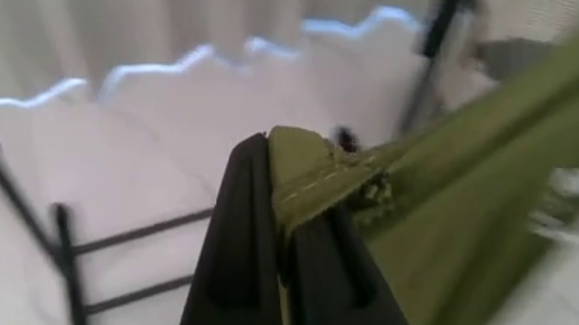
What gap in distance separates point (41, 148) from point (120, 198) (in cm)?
27.0

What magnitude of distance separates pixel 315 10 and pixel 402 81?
0.33m

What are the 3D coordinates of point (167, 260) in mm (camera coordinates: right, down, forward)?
(-268, 217, 1089)

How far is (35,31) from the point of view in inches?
46.61

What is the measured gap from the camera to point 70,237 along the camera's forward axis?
1.08 meters

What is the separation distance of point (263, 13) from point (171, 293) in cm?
80.8

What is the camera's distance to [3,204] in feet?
3.69

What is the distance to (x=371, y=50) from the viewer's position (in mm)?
1567

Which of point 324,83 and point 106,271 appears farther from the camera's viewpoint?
point 324,83

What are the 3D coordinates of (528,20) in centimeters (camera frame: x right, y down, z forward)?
(50.2, -30.1, 113.7)

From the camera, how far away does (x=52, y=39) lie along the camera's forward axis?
1219mm

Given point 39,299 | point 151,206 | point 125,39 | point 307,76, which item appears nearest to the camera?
point 39,299

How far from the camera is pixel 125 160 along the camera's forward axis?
4.070 ft

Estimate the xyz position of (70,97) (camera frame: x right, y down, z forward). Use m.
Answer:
(-0.604, -0.181, 1.336)

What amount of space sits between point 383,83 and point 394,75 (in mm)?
51

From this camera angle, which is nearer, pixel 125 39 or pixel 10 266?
pixel 10 266

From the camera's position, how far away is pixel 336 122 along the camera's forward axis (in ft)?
4.51

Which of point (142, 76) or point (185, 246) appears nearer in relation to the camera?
point (185, 246)

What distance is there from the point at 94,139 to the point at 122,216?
0.25 m

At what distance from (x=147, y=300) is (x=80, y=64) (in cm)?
63.5

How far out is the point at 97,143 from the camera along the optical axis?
4.133 ft

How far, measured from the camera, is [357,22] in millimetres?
1585

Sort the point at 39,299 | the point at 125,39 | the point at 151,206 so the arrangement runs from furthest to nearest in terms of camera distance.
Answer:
the point at 125,39 > the point at 151,206 > the point at 39,299
